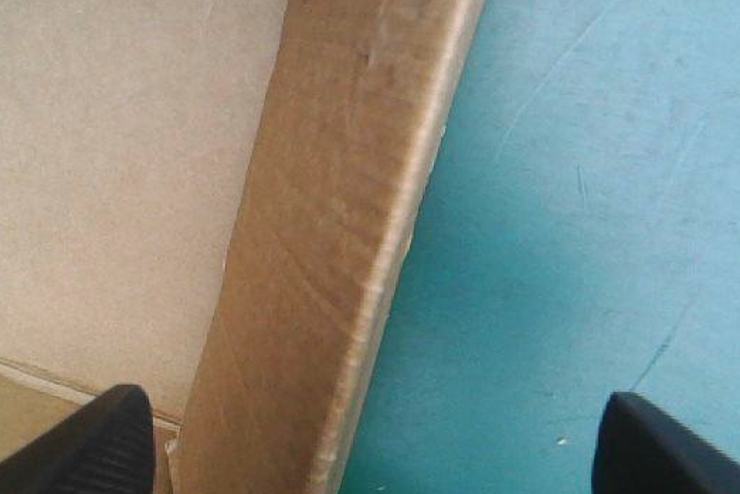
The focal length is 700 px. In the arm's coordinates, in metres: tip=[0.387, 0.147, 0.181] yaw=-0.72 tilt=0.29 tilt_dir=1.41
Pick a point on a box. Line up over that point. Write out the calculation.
Box: at (165, 134)
Where the gripper would land: (419, 319)
Offset right in the picture ≈ -0.081 m
Offset up in the picture ≈ 0.056 m
Picture right, in the arm's axes = (cos(yaw), sin(yaw)) = (cos(-0.72), sin(-0.72)) = (0.752, -0.659)
Picture up, in the arm's axes = (-sin(yaw), cos(yaw)) = (0.659, 0.752)
Move = offset right × picture right + offset up × picture up = -0.081 × (0.752, -0.659) + 0.056 × (0.659, 0.752) = (-0.024, 0.095) m
New position = tip + move = (0.387, 0.147) + (-0.024, 0.095) = (0.363, 0.242) m
Length of the move = √((-0.024)² + 0.095²) = 0.098 m
Lined up before moving (within 0.02 m)? 0.098 ≥ 0.02, so no
